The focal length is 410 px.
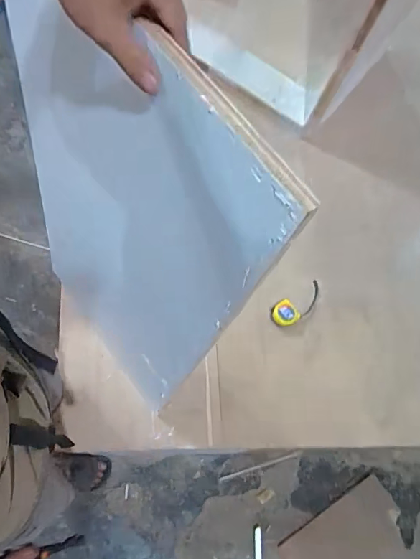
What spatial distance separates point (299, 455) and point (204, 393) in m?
0.54

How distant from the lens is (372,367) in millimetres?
1230

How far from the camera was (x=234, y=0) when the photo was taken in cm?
172.8

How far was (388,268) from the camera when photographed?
1531 mm

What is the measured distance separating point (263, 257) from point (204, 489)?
1.13 metres

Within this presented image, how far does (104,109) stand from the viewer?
53.4 centimetres

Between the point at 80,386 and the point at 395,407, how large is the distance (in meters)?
0.87

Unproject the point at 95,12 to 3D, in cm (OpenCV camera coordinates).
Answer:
(-9.9, -20.4, 37.2)

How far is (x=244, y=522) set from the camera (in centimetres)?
124.2

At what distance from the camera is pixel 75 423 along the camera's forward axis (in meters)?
0.98

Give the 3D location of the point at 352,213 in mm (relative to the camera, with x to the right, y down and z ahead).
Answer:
(454, -180, 1568)

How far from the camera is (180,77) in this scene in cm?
39.7

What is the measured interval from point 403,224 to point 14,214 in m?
1.40

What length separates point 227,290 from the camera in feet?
1.58

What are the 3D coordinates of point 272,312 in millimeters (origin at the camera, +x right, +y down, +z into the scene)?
(159, 118, 1199)

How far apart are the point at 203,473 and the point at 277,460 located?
26.3cm

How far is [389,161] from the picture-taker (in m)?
1.65

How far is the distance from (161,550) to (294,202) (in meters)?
1.23
